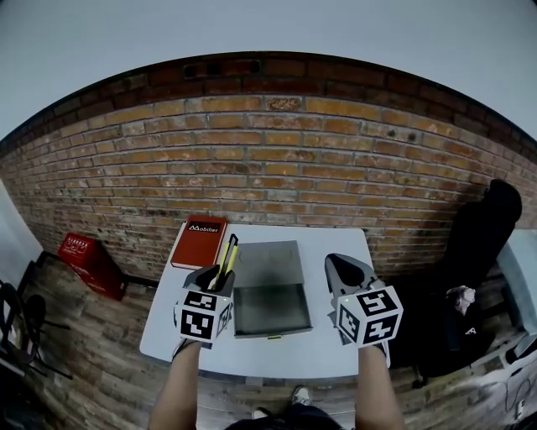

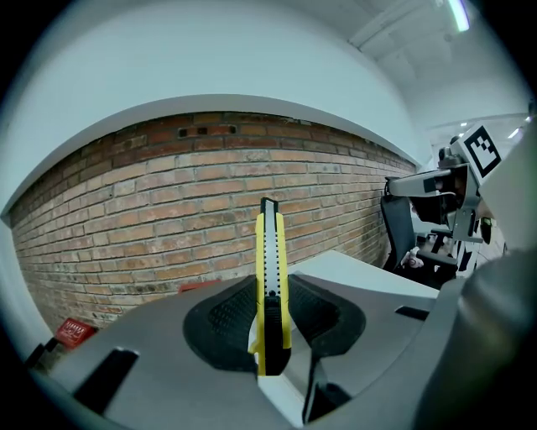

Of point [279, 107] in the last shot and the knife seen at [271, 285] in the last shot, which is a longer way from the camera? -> point [279, 107] in the last shot
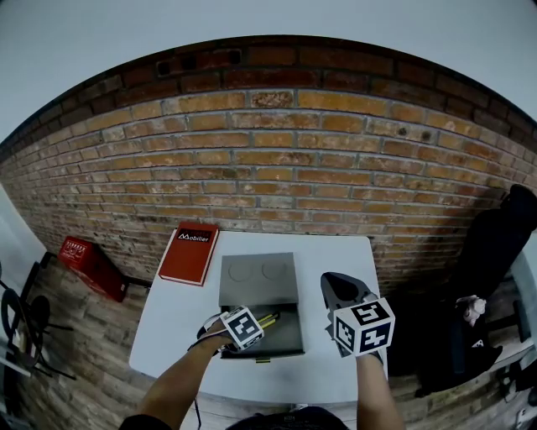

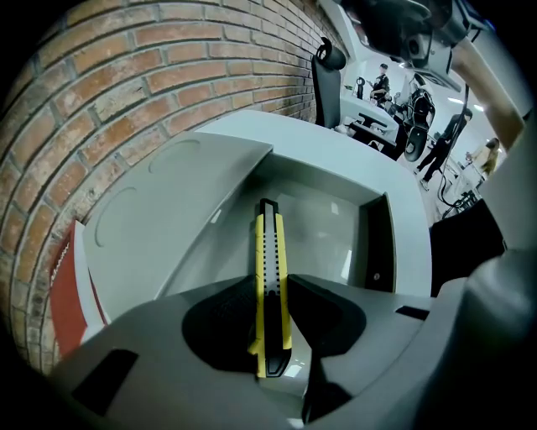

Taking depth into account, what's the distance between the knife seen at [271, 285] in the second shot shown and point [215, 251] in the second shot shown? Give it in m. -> 0.415
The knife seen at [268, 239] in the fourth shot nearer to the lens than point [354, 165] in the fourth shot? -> yes
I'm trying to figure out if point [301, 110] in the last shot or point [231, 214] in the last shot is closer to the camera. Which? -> point [231, 214] in the last shot
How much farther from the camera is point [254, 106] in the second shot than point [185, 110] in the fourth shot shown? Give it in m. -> 0.143
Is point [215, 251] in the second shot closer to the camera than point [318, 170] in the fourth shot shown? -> no
